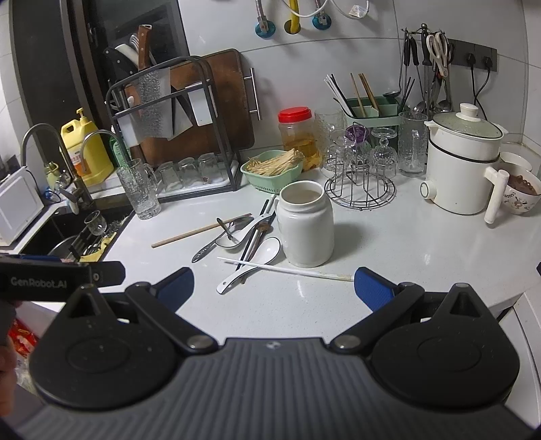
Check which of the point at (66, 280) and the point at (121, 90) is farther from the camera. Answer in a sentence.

Of the point at (66, 280) and the point at (121, 90), the camera is farther from the point at (121, 90).

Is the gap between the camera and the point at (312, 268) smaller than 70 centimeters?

yes

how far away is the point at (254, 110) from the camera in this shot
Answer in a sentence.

Measured from the camera, the point at (254, 110) is 65.0 centimeters away.

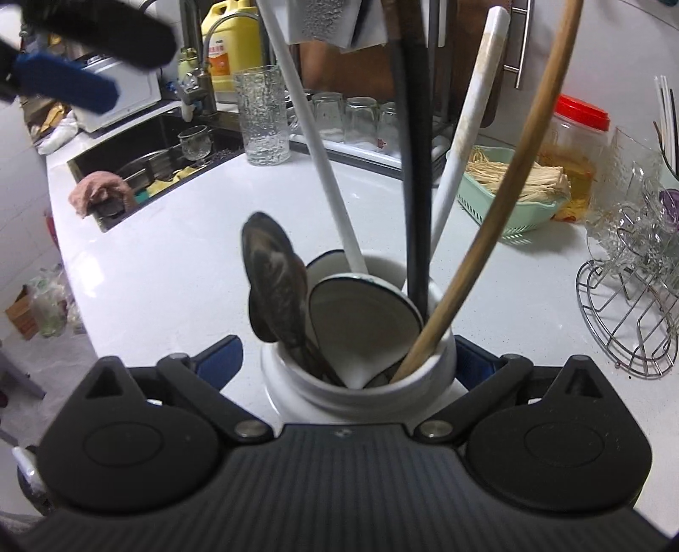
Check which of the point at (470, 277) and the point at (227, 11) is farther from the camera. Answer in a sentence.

Of the point at (470, 277) and the point at (227, 11), the camera is farther from the point at (227, 11).

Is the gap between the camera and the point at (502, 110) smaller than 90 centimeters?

yes

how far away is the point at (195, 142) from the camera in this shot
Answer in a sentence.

Measured from the camera, the point at (195, 142) is 59.9 centimeters away.

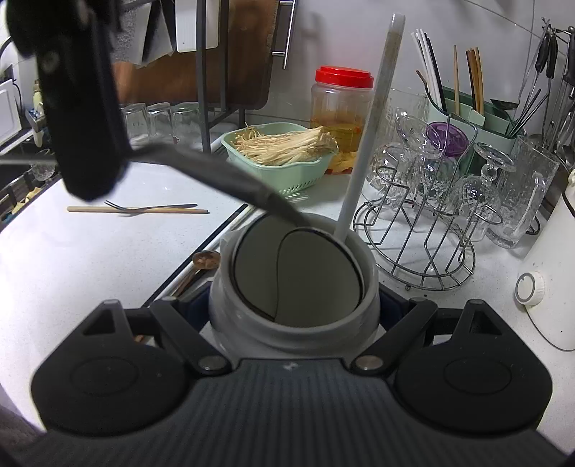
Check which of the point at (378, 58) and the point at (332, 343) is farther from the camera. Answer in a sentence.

Of the point at (378, 58) and the point at (332, 343), the camera is farther from the point at (378, 58).

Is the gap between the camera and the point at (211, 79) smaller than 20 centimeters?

no

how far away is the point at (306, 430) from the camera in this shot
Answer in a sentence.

Measured from the camera, the point at (306, 430) is 3.6 centimeters away.

